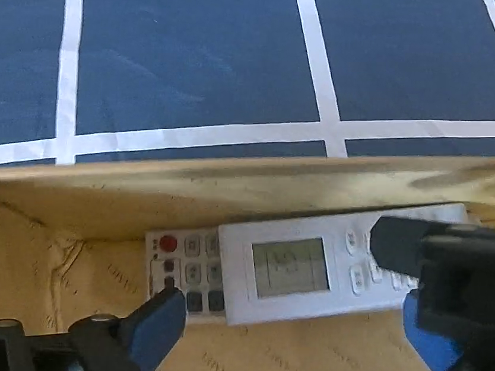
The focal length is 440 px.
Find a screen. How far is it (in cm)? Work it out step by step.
Pixel: (291, 268)
Opposite edges: (254, 271), (325, 263)
Apparent span = √((325 − 254)² + (271 − 263)²) = 71 px
Real span ≈ 3.1 cm
Distance from the camera = focal length × real span / apparent span = 440 × 3.1 / 71 = 19.2 cm
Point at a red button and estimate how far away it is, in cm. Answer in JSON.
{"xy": [168, 244], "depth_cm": 20.4}
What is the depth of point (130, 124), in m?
0.24
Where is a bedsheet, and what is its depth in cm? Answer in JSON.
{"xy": [193, 52], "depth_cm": 26.0}
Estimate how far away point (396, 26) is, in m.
0.29
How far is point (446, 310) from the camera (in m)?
0.09
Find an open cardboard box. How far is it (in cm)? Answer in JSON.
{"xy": [3, 224], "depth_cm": 14.2}
